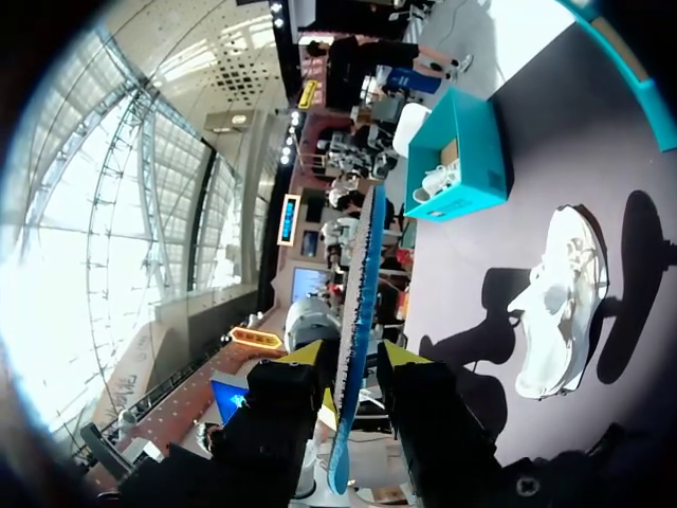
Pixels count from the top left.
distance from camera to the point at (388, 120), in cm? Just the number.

327.7

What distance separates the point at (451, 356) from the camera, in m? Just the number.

0.574

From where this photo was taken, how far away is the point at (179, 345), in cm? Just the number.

367.7

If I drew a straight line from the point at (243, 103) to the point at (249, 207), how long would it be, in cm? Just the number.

318.7

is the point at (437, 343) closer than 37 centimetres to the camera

No.

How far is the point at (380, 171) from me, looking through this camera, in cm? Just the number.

479.1

